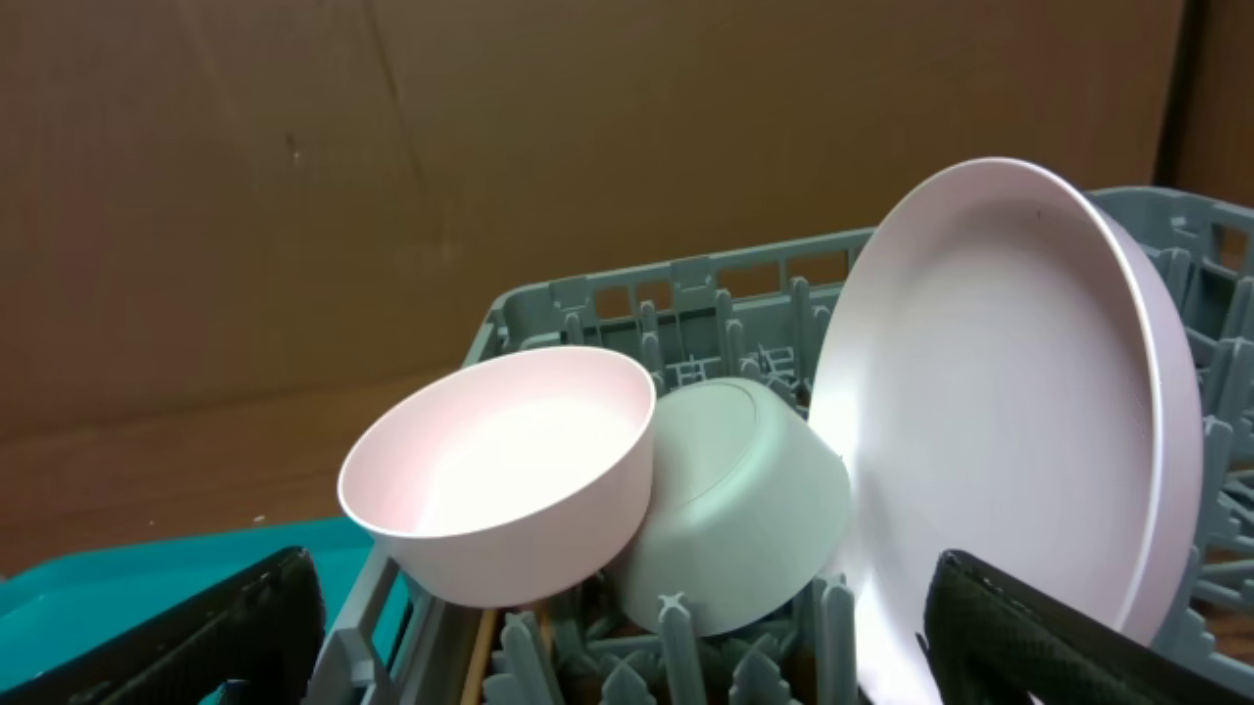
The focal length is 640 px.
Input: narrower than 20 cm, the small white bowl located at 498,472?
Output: yes
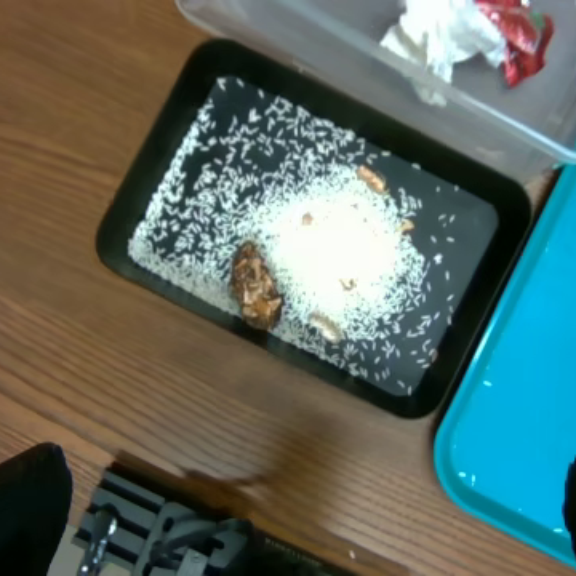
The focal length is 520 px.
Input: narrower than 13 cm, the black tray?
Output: no
